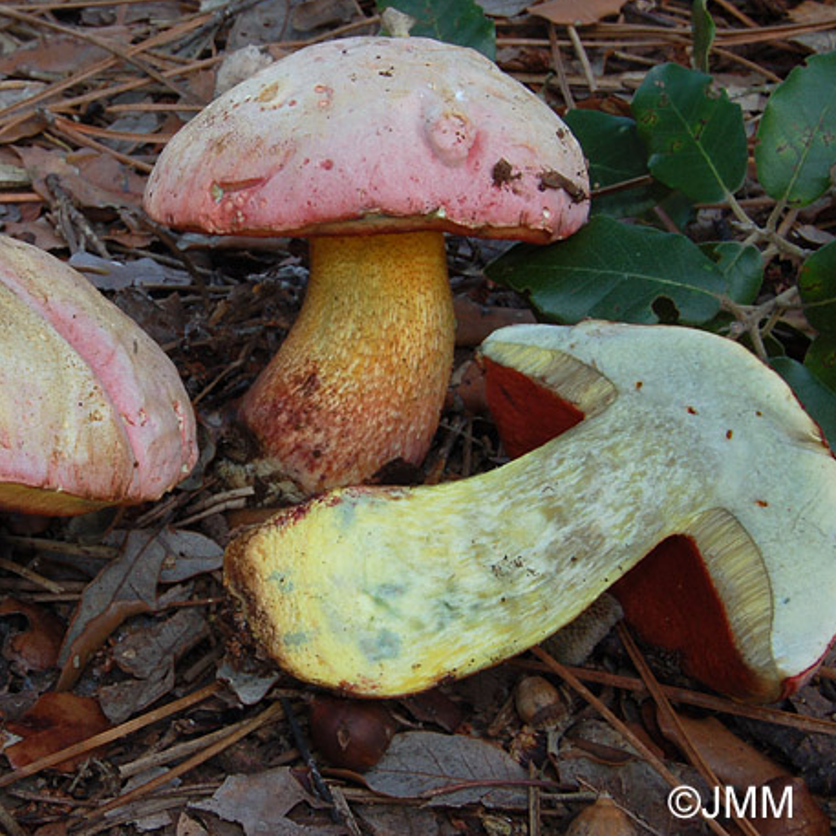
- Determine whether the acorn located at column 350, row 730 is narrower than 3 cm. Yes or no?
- Yes
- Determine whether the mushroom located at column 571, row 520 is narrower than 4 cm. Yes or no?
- No
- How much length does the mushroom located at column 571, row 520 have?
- 13.1 cm
